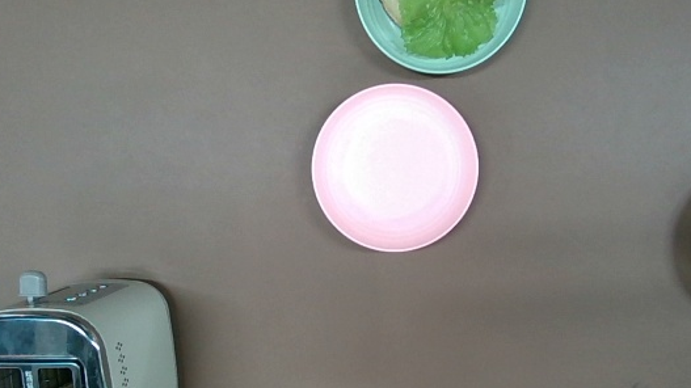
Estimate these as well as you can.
Looking at this image, is the pale pink plate at pixel <394, 161> too wide for a gripper whose fingers open to 11 centimetres? Return JSON. Answer: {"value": true}
Moving the mint-green plate at pixel <388, 36> toward the pale pink plate at pixel <394, 161>: up or down, as seen in the picture? Return JSON. Answer: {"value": "down"}
